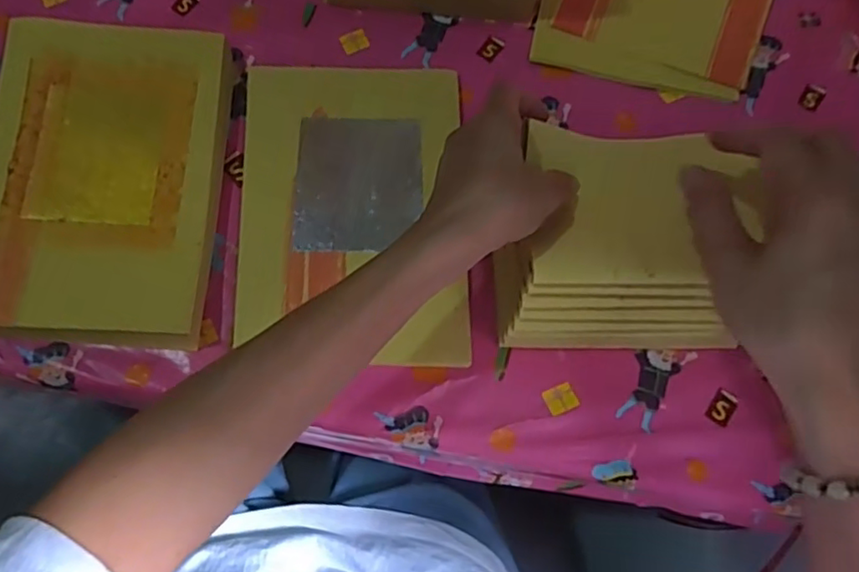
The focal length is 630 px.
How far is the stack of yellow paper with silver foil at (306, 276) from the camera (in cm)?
45.6
